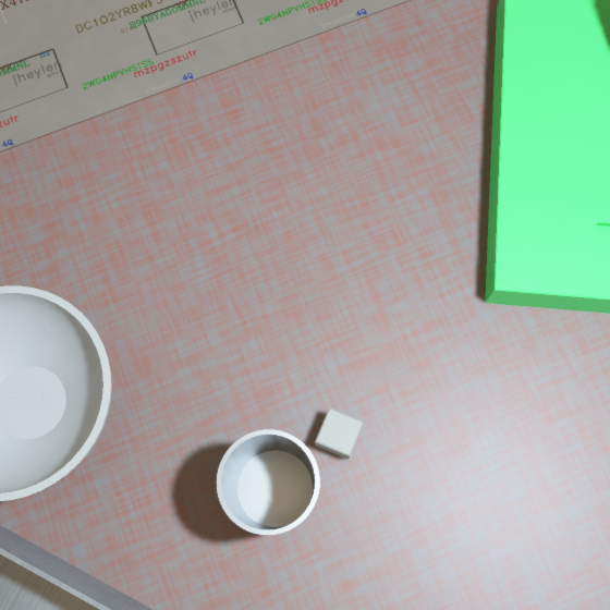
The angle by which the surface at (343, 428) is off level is 0 degrees.
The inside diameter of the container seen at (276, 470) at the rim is 0.038 metres.
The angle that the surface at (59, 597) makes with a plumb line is 90 degrees.
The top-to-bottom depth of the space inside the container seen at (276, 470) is 0.055 metres.
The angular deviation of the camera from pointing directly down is 15 degrees.
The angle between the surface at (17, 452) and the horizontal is 41 degrees.
